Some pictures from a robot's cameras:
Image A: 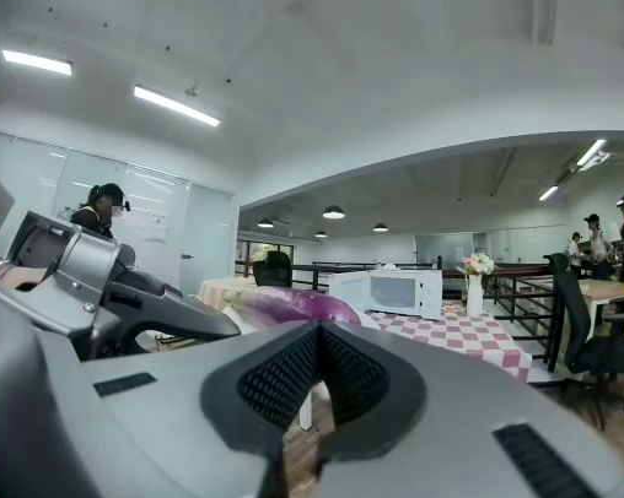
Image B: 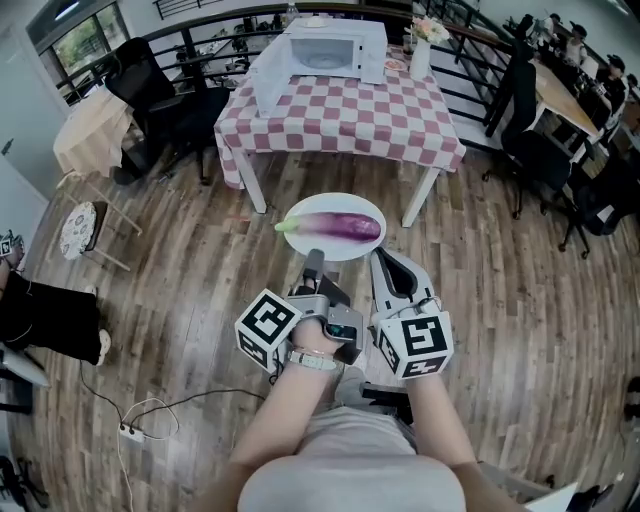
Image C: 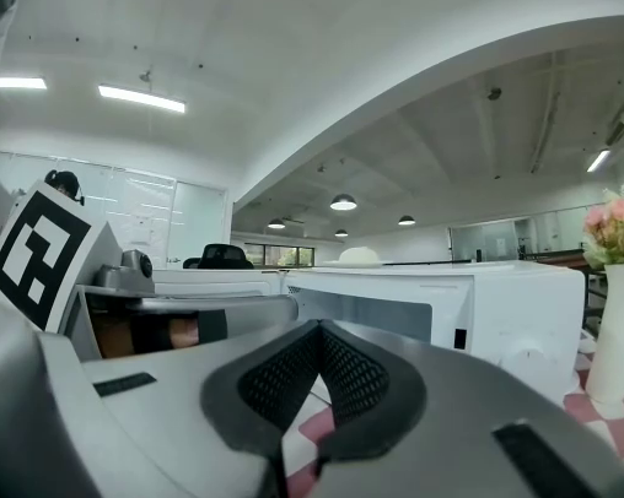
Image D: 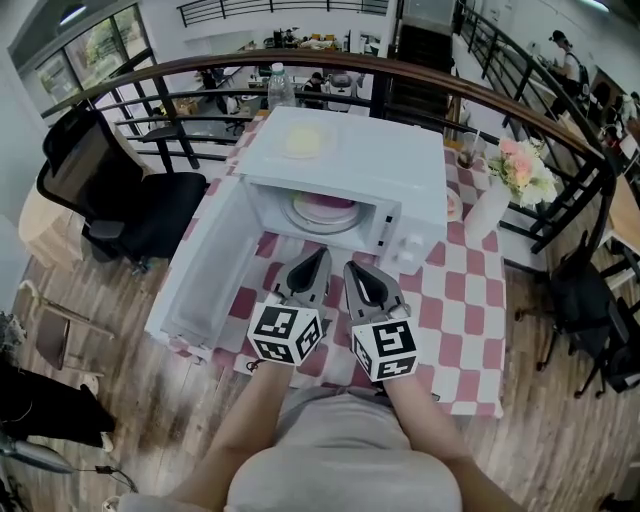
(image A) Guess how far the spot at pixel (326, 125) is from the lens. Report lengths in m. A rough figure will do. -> approx. 2.4 metres
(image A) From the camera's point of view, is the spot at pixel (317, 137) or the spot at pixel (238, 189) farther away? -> the spot at pixel (238, 189)
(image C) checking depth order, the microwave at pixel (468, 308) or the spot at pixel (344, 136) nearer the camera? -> the microwave at pixel (468, 308)
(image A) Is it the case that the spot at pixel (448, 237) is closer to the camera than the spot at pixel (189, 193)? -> no
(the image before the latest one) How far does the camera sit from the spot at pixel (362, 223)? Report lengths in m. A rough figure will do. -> approx. 5.9 metres
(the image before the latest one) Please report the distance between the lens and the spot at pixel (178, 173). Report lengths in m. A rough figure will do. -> approx. 2.6 metres
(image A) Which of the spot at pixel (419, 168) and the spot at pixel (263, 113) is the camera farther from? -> the spot at pixel (419, 168)
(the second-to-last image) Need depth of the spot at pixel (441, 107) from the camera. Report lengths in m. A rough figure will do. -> approx. 1.9 metres
